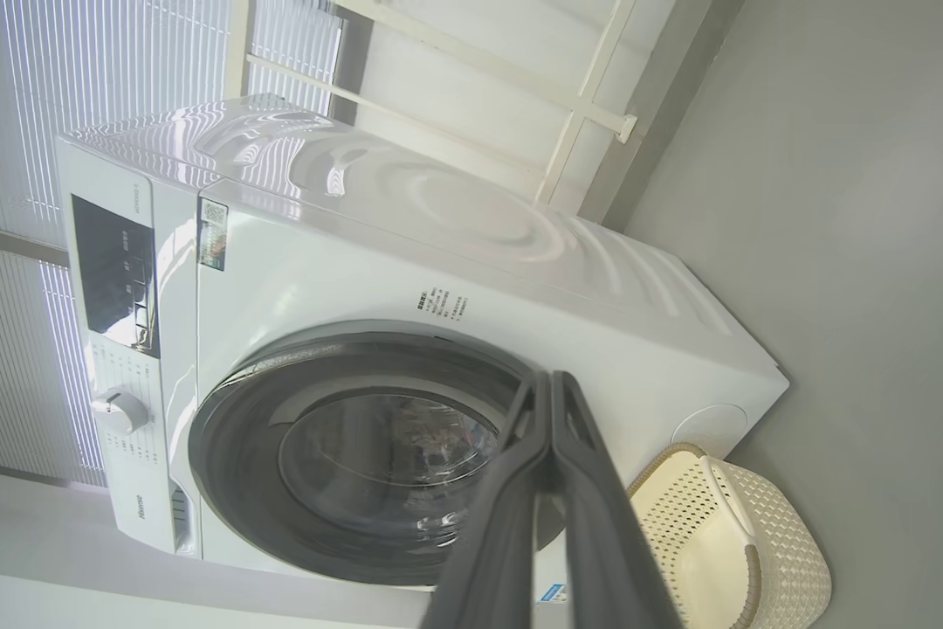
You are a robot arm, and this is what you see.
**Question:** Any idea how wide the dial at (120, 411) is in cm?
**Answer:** 5.7cm

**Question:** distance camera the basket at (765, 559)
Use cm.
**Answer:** 40.9cm, roughly.

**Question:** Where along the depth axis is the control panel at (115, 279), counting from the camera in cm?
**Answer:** I'd estimate 40.6cm.

